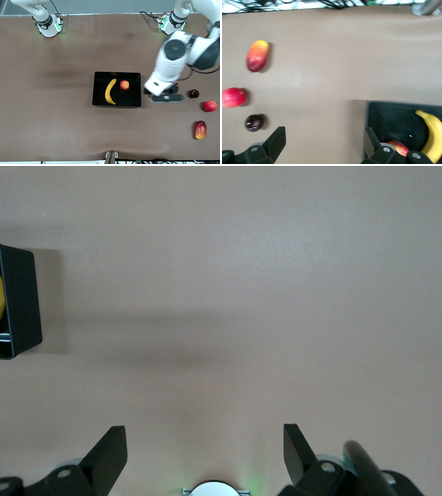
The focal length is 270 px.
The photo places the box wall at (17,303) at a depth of 55.2 cm.
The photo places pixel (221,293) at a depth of 61.4 cm.
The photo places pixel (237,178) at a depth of 56.3 cm.
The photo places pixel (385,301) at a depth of 60.1 cm.
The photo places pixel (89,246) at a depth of 60.5 cm.
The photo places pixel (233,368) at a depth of 65.0 cm.
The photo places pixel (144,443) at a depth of 70.5 cm.
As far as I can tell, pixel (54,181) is 57.9 cm from the camera.
